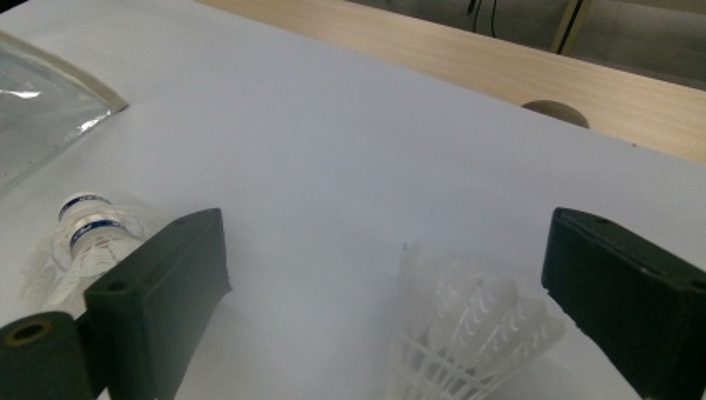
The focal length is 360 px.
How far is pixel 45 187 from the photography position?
0.23 meters

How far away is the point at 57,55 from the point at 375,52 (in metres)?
0.29

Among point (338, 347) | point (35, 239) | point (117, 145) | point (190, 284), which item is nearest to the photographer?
point (190, 284)

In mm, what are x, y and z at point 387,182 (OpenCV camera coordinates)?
(20, -10, 211)

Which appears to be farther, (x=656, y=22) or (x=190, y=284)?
(x=656, y=22)

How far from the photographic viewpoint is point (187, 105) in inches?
10.66

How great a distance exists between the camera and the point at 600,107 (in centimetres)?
26.1

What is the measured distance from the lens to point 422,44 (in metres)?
0.33

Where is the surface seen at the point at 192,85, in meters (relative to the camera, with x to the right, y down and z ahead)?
(-0.127, -0.090, 0.285)

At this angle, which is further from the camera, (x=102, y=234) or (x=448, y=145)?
(x=448, y=145)

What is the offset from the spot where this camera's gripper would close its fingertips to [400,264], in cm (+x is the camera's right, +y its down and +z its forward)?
(1.5, 2.6, 6.8)

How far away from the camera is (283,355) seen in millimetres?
160

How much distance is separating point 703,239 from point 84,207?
1.009 ft

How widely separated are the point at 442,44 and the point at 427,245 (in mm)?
221

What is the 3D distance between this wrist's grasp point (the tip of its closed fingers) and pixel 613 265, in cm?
6.0

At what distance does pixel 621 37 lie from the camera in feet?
4.68

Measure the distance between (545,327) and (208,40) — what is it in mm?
334

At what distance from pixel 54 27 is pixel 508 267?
0.47 metres

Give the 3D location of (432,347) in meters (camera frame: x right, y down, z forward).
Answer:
(0.034, 0.064, 0.156)

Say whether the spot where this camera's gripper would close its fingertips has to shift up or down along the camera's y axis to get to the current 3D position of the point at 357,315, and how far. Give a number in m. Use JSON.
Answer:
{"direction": "down", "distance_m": 0.047}

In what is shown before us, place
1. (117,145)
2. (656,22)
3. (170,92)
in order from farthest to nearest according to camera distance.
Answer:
1. (656,22)
2. (170,92)
3. (117,145)

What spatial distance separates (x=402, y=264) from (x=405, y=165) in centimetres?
6.4

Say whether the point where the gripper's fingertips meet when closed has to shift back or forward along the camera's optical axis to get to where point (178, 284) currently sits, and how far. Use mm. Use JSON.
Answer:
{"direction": "back", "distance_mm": 42}

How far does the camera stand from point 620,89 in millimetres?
270

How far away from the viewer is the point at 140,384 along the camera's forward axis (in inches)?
2.42

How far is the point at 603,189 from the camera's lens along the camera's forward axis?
19.6cm

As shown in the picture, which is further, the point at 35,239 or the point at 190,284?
the point at 35,239
